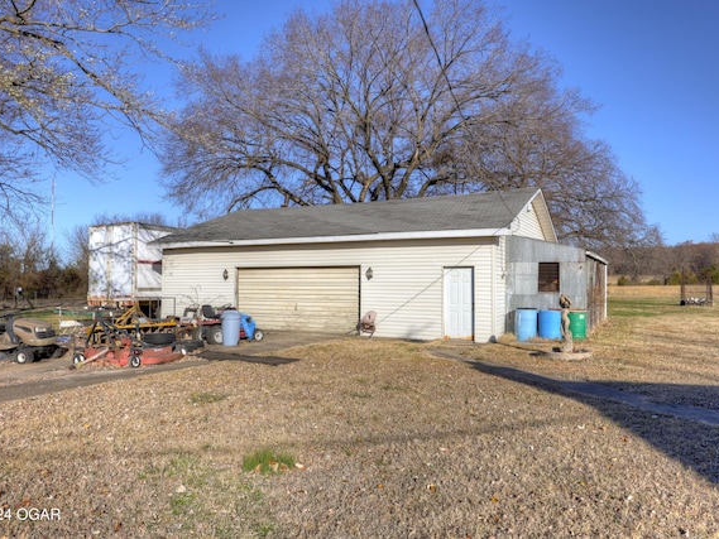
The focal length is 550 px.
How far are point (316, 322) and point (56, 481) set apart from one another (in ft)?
39.0

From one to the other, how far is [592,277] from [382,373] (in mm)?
10779

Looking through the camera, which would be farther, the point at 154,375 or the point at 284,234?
the point at 284,234

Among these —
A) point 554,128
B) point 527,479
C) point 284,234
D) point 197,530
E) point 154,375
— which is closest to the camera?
point 197,530

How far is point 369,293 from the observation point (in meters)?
15.1

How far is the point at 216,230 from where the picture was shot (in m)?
18.8

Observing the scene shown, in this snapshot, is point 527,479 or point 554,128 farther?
point 554,128

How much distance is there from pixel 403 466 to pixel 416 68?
22406 mm

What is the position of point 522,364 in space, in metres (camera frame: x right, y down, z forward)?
(3.05, 1.77, 10.21)

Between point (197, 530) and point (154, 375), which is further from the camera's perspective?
point (154, 375)

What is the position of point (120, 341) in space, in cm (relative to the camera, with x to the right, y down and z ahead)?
(-442, 133, 1025)

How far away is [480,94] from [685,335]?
13307mm

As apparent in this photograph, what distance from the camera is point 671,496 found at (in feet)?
13.1

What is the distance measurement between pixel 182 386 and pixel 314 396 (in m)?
2.01

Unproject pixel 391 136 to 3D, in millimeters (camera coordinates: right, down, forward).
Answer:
(1564, -6545, 27052)

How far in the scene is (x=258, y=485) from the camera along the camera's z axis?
14.1 feet

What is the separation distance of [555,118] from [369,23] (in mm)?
9349

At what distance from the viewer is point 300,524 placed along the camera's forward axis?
3634mm

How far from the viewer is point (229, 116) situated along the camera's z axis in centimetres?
2456

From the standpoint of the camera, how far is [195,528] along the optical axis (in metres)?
3.61

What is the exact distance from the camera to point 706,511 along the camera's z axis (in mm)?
3748

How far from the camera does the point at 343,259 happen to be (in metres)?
15.5

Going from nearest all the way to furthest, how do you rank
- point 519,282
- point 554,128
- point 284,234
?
1. point 519,282
2. point 284,234
3. point 554,128
